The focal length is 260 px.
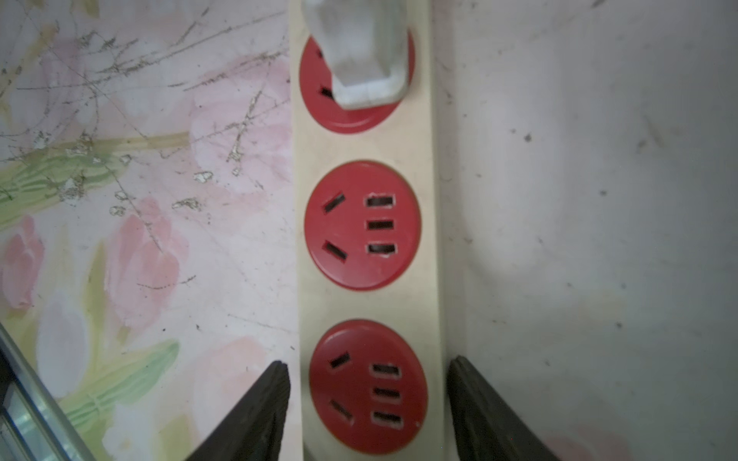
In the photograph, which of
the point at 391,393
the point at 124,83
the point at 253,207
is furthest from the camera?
the point at 124,83

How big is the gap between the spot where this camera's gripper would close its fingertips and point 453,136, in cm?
8.8

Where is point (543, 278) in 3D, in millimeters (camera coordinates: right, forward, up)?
(62, 90, -17)

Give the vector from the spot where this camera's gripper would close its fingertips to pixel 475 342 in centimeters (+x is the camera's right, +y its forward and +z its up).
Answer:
(4.0, 0.1, 1.0)

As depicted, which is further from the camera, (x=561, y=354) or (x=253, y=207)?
(x=253, y=207)

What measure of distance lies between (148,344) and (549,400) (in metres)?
0.199

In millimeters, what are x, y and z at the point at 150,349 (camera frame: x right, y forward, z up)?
(-124, 149, -68)

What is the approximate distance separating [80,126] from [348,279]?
0.715ft

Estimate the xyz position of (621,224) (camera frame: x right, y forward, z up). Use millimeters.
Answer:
(82, 83, 0)

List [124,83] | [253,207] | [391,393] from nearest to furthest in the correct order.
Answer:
1. [391,393]
2. [253,207]
3. [124,83]

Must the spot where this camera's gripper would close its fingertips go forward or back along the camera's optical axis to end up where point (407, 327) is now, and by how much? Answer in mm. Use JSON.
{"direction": "back", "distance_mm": 19}

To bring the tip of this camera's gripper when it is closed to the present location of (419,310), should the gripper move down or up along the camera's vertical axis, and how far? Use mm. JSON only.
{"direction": "up", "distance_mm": 27}

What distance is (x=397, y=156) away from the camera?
0.248ft

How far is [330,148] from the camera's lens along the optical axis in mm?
82

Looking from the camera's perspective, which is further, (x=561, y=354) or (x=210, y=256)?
(x=210, y=256)

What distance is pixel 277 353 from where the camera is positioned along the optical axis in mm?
123

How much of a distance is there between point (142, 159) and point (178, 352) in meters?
0.106

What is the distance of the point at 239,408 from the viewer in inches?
2.79

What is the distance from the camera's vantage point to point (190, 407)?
0.459ft

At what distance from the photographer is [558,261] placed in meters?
0.088

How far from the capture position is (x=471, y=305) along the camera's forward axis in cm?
9.7

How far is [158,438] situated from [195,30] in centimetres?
21.3

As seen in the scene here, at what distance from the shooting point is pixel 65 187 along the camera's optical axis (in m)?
0.174

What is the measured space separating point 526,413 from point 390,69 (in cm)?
11.4

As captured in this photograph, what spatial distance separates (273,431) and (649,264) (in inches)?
5.07

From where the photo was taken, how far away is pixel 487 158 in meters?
0.095

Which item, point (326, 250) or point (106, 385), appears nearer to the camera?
point (326, 250)
